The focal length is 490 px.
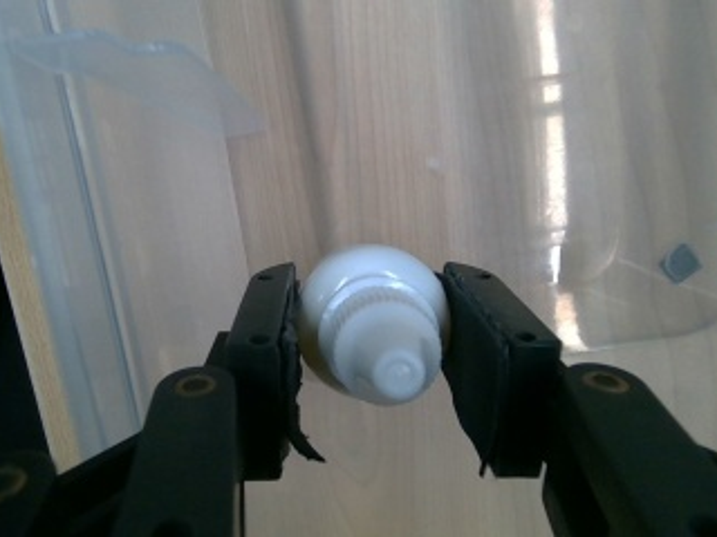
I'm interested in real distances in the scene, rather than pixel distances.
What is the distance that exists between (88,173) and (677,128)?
0.199 m

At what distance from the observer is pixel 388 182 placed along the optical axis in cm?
16.6

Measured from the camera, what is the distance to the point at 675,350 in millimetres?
180

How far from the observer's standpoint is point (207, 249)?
168 mm

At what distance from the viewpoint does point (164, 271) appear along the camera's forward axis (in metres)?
0.169

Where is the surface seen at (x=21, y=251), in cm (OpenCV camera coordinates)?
(-12.1, -0.6, 16.6)

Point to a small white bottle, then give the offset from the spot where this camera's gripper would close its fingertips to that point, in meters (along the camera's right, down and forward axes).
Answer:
(375,321), offset (0.001, 0.002, -0.033)

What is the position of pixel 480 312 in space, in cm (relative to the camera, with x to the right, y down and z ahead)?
(2.0, 0.7, 8.3)

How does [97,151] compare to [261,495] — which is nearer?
[97,151]

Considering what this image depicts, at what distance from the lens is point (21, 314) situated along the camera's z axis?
0.170 m

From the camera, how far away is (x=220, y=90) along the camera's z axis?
0.159 metres

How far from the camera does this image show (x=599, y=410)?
6.3 centimetres

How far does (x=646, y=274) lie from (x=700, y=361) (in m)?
0.039

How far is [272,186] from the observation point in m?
0.165

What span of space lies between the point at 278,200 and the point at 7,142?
9.6 centimetres

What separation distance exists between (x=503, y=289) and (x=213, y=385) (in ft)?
0.177

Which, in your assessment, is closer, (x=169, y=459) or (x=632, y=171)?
(x=169, y=459)

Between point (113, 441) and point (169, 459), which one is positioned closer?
point (169, 459)
